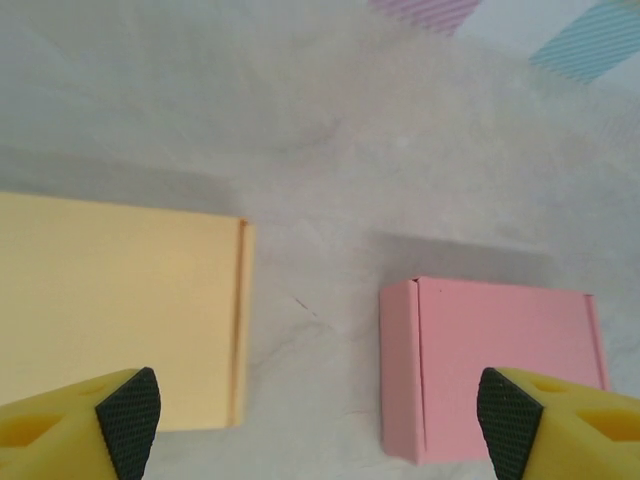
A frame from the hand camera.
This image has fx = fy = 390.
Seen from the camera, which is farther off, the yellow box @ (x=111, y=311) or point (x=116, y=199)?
Looks like point (x=116, y=199).

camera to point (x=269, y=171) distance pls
The depth is 26.4 centimetres.

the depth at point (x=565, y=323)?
26.5 centimetres.

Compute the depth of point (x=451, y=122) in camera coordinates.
I'd estimate 33.1 centimetres.

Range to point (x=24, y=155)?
Around 21.6 centimetres.

